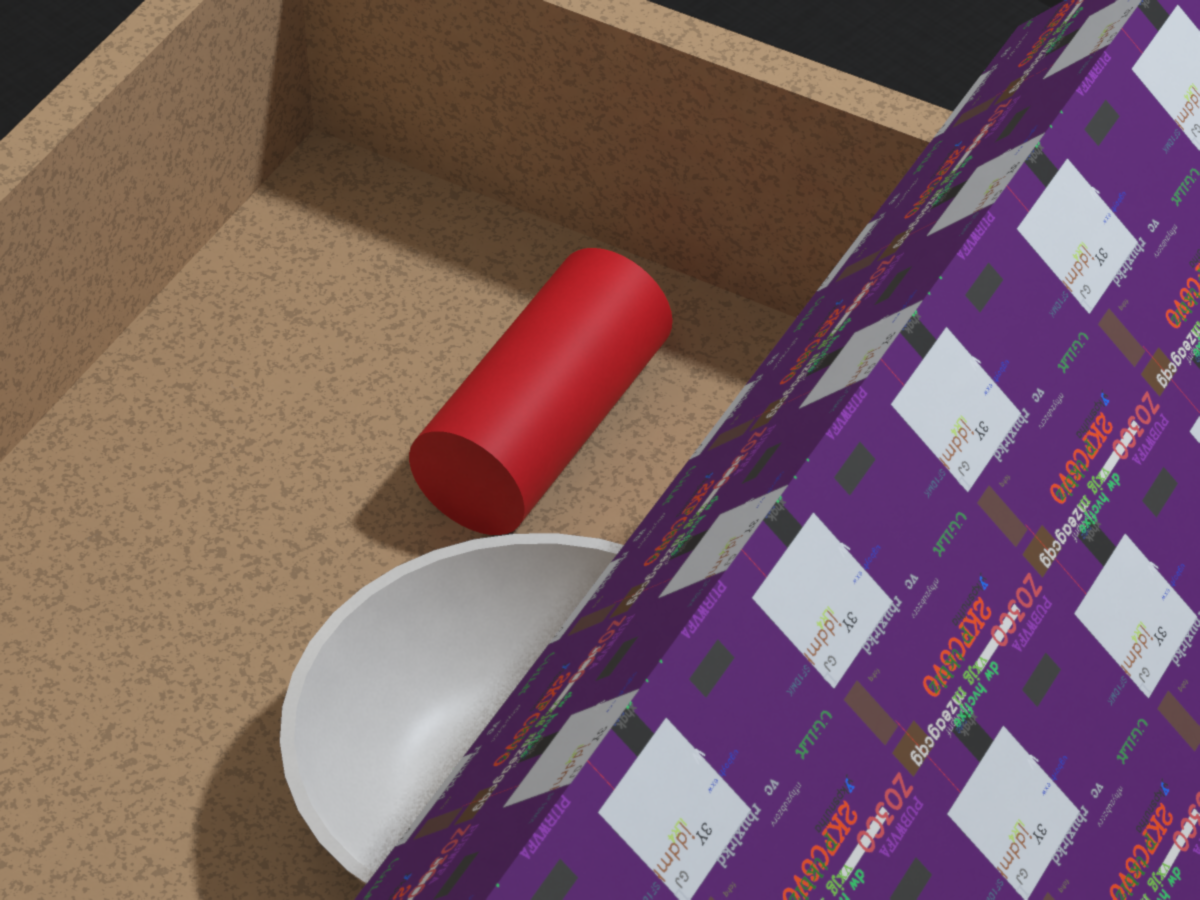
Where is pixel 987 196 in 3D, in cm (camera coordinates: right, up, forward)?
(7.2, 4.7, 65.7)

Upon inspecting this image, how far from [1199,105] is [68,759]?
0.939ft

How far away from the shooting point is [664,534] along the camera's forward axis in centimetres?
63.3

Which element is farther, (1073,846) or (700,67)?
(700,67)

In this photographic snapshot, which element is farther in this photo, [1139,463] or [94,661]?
[94,661]

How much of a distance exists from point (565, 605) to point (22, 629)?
12.6 cm

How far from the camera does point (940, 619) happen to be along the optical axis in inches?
24.17

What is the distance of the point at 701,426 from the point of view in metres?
0.853

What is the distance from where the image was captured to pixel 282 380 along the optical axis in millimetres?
865

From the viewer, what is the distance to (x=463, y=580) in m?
0.788

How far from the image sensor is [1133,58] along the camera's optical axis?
2.241 ft

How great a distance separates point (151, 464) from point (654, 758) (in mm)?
302

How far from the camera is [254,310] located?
34.69 inches

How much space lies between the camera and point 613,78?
33.69 inches

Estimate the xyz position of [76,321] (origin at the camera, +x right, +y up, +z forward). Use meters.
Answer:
(-0.126, 0.031, 0.854)

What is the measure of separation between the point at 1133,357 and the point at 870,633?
0.299ft

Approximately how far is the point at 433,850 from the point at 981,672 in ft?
0.337

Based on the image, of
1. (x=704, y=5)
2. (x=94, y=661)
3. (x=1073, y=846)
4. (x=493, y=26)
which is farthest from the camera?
(x=704, y=5)

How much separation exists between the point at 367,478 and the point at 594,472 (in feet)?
0.177

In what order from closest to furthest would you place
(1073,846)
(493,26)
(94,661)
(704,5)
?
(1073,846) < (94,661) < (493,26) < (704,5)

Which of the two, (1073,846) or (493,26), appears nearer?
(1073,846)

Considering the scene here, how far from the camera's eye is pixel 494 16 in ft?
2.831

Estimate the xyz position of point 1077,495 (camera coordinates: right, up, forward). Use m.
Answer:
(0.086, -0.008, 0.641)
